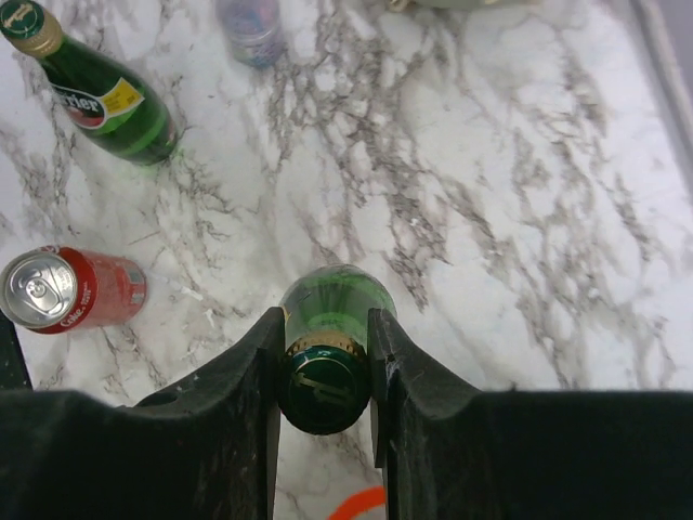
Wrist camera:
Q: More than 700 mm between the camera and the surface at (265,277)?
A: nope
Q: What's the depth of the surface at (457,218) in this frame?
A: roughly 440 mm
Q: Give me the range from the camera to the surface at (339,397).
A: roughly 112 mm
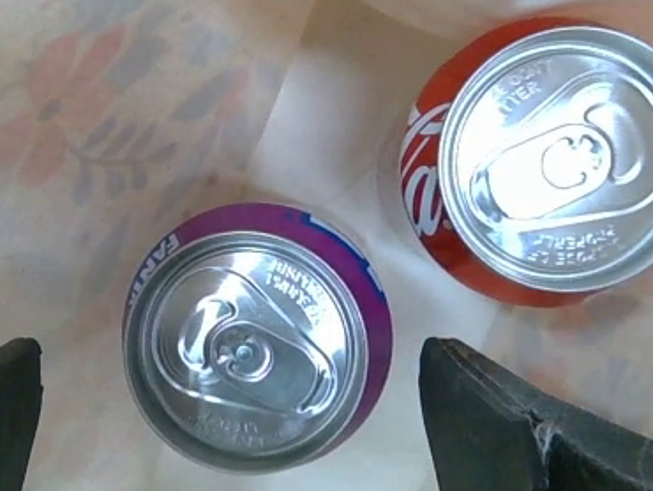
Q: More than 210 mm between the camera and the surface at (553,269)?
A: nope
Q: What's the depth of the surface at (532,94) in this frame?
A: roughly 145 mm
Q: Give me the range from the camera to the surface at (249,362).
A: roughly 151 mm
